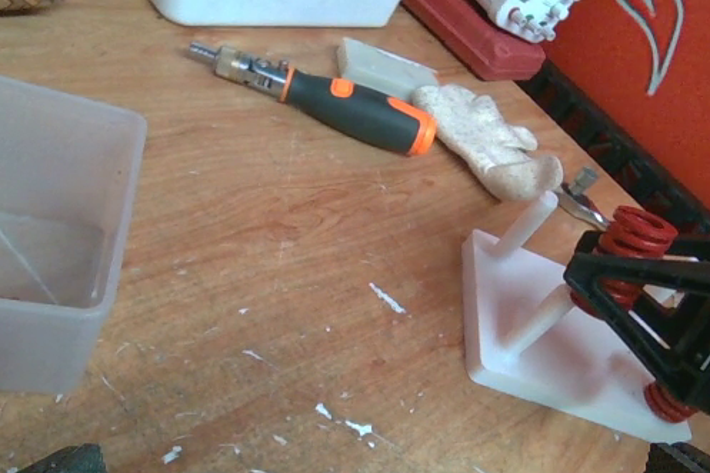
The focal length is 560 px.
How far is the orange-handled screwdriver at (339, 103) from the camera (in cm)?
40.6
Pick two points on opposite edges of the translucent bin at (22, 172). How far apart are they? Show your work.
Physical size ≈ 12.1 cm
Opposite edges: (7, 388), (25, 83)
Size in pixels = sqrt((25 - 7)^2 + (388 - 83)^2) = 306 px
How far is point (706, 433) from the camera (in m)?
0.39
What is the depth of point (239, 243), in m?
0.32
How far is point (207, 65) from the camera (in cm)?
40.6
